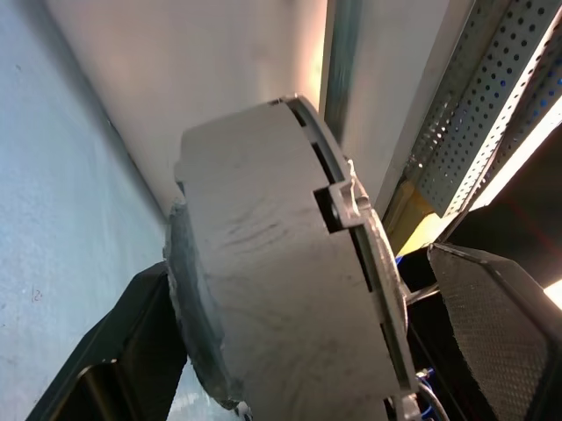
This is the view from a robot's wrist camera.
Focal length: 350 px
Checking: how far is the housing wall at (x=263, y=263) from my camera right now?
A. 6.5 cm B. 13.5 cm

A

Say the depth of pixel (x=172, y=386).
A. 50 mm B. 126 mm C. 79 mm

C

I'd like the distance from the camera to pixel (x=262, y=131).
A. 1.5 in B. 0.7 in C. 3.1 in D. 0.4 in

C

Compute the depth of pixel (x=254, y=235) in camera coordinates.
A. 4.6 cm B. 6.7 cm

B

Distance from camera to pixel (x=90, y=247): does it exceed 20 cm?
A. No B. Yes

B

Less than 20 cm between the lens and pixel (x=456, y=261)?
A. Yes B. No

A

